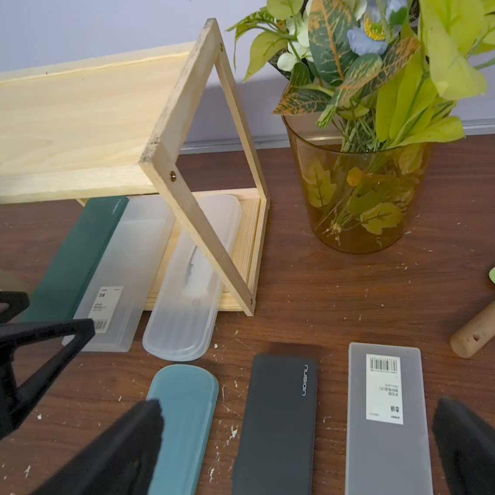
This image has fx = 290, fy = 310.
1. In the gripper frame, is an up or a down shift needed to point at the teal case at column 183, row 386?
In the gripper frame, the vertical direction toward the teal case at column 183, row 386 is down.
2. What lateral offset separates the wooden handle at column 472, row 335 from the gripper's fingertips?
Around 18.5 centimeters to the right.
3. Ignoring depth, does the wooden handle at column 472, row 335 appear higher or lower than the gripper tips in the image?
The wooden handle at column 472, row 335 is higher in the image.
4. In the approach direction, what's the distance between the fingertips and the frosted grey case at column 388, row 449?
I'd say 9.7 centimeters.
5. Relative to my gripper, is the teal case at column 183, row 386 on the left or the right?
Left, no doubt.
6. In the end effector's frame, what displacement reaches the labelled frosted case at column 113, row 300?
The gripper should go 21.7 centimeters to the left, 13.3 centimeters down and 24.2 centimeters forward.
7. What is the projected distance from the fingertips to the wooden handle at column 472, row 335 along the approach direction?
The wooden handle at column 472, row 335 is 16.4 centimeters ahead.
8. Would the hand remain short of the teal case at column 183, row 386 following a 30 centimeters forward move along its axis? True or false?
False
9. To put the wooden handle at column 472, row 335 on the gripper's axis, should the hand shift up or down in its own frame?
For pointing at the wooden handle at column 472, row 335, the required vertical shift in the end effector's frame is down.
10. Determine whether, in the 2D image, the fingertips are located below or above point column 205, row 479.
In the 2D image, the fingertips are above point column 205, row 479.
